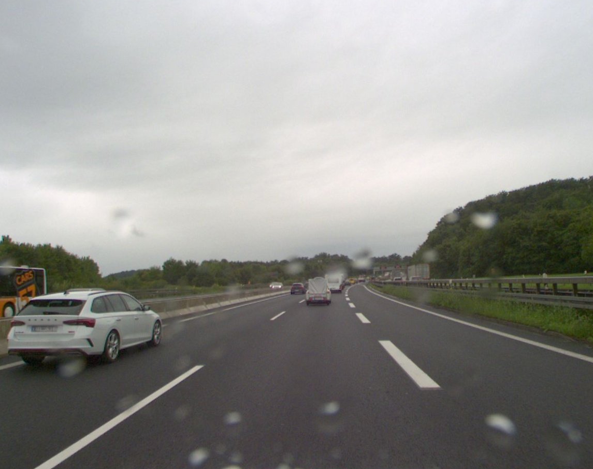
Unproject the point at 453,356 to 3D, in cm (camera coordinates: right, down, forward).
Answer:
(320, 246, 989)

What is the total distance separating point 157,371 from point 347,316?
14188 millimetres

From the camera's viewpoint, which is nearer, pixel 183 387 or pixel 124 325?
pixel 183 387

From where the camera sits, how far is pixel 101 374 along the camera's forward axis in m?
8.71

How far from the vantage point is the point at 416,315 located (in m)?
22.2

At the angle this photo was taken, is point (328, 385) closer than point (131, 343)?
Yes

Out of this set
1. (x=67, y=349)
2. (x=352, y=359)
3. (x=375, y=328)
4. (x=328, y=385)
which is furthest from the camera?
(x=375, y=328)

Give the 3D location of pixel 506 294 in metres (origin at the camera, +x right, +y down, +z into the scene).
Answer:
(8.22, 2.33, 19.12)

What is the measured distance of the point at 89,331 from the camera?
9.21 metres

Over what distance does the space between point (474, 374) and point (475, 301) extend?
15316mm

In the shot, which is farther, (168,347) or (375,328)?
(375,328)

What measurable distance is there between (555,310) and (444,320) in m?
5.03

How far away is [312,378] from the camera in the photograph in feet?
25.9

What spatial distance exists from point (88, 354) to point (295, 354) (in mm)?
4074

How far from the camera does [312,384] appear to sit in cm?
735

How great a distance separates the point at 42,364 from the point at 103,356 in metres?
1.84

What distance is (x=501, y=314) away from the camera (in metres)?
18.3

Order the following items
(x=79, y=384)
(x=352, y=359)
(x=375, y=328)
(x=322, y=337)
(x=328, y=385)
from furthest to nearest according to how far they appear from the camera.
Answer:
(x=375, y=328) → (x=322, y=337) → (x=352, y=359) → (x=79, y=384) → (x=328, y=385)

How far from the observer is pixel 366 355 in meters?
10.1

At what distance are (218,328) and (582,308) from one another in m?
11.5

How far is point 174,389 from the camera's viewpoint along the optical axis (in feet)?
23.7

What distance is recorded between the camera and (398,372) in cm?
818

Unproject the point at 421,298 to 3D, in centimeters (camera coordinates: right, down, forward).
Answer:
(895, 460, 3520)
